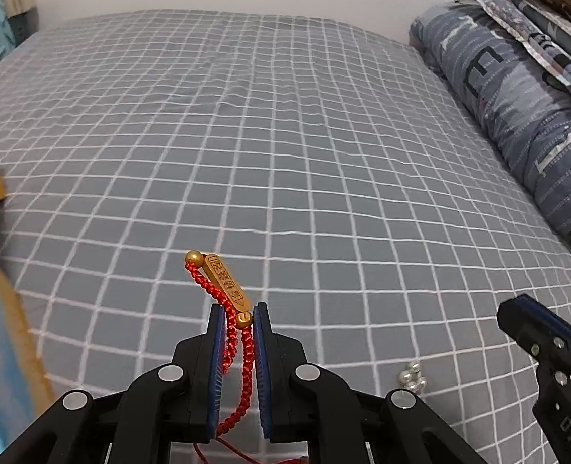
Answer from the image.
Q1. Estimate how far the point at <185, 27> lies from the point at <113, 141> in the physical scene. Reply in plain English.
A1. Straight-line distance, the point at <113, 141> to the point at <185, 27>: 56.9 centimeters.

Q2. Please compare the point at <87, 136> and the point at <325, 70> and say which is nearer to the camera. Use a full sentence.
A2. Measured from the camera, the closer of the point at <87, 136> and the point at <325, 70> is the point at <87, 136>.

Q3. How far off is the point at <185, 27> from whoever took this picture? Use a full sentence.
A3. The range from the camera to the point at <185, 27> is 72.6 centimeters.

Q4. Which would the camera see as farther away: the point at <365, 241> or the point at <341, 78>? Use a full sentence.
A4. Of the point at <365, 241> and the point at <341, 78>, the more remote from the camera is the point at <341, 78>.

Q5. Estimate depth: the point at <146, 224>. Use a full sentence.
A5. The estimated depth of the point at <146, 224> from the camera is 30.3 centimeters.

Q6. So how far away from us is the point at <113, 141> in this picture? Use a full sentence.
A6. Seen from the camera, the point at <113, 141> lies at a depth of 39.5 centimeters.

